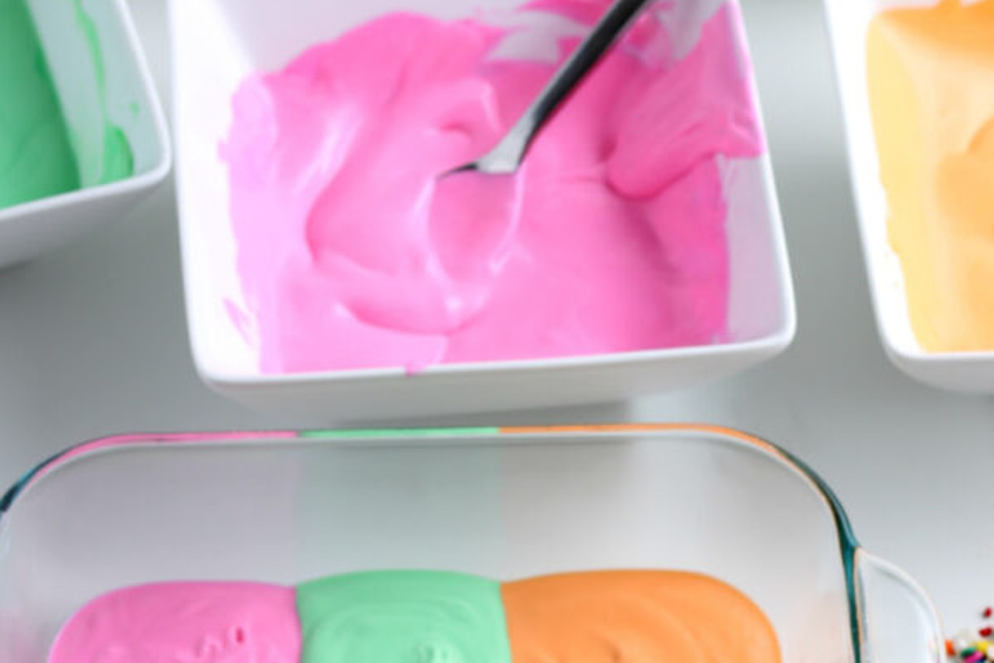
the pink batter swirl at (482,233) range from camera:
25.8 inches
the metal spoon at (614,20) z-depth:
25.9 inches
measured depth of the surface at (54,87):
26.9 inches
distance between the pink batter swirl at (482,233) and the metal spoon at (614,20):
2.3 inches
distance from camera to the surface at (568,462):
24.7 inches
